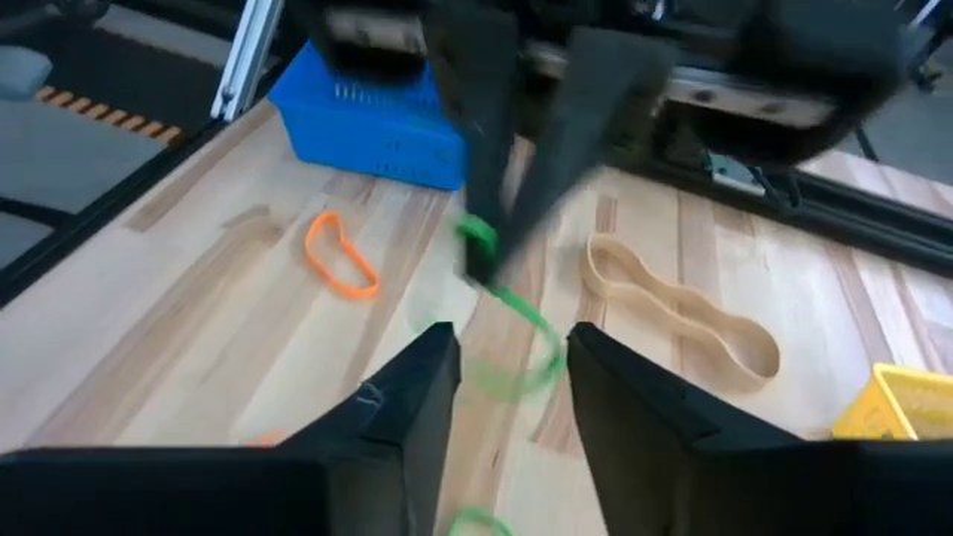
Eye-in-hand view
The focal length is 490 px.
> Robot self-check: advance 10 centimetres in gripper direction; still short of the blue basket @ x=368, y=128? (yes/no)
Yes.
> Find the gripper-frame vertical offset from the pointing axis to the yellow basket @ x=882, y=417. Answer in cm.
In the gripper's own frame, the vertical correction needed to align with the yellow basket @ x=882, y=417 is 11.4 centimetres down.
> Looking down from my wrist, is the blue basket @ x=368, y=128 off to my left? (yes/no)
Yes.
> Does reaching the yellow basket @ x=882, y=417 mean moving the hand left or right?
Relative to the end effector, the yellow basket @ x=882, y=417 falls on the right.
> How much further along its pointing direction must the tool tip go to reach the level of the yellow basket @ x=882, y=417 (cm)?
The axial distance from the jaws to the yellow basket @ x=882, y=417 is 11.8 centimetres.
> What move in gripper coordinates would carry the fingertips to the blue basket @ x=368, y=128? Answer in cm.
In the end effector's own frame, reaching the blue basket @ x=368, y=128 takes a move of 8.5 centimetres left, 2.5 centimetres up and 25.1 centimetres forward.
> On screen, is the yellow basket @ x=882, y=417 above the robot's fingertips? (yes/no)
No.
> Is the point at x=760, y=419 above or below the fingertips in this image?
In the image, the point at x=760, y=419 is below the fingertips.
